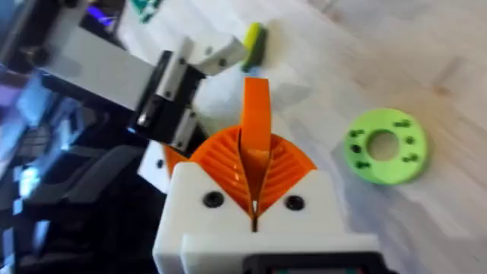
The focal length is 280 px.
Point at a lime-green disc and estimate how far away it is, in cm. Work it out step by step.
Pixel: (393, 171)
Opposite edges: (386, 109), (386, 184)
Apparent size = 184 - 109 = 75 px
True size: about 8.8 cm
Depth = focal length * true size / apparent size = 280 * 8.8 / 75 = 32.9 cm
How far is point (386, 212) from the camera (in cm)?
32.0
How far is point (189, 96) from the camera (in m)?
0.328
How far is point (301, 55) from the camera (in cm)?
43.6
